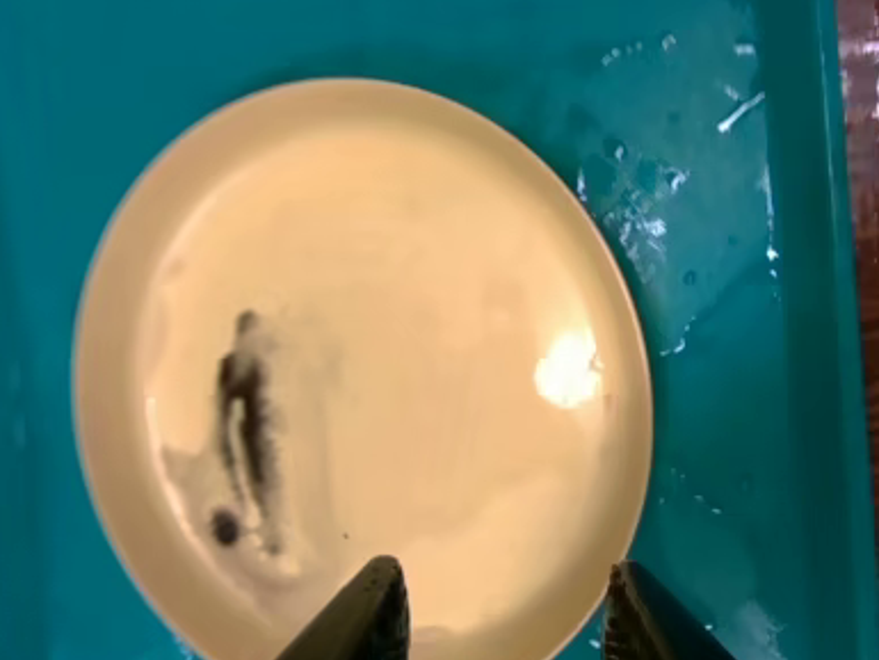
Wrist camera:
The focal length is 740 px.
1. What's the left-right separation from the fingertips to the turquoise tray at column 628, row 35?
Right: 34 mm
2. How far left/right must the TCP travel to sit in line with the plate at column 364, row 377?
Left: 44 mm
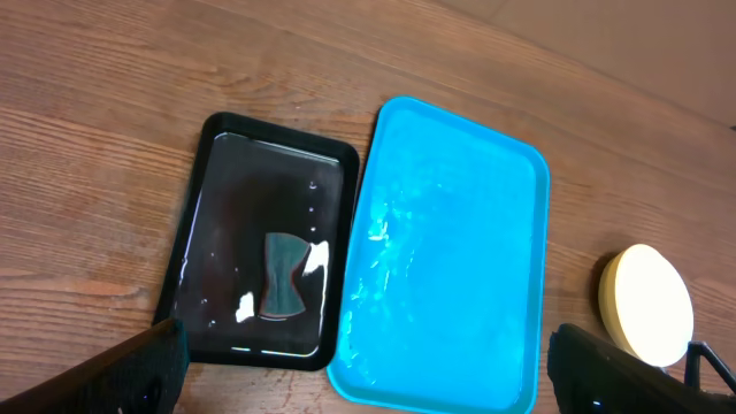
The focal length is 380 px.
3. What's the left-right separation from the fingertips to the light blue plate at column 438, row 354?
Right: 90 mm
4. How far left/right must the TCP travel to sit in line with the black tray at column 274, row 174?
Left: 119 mm
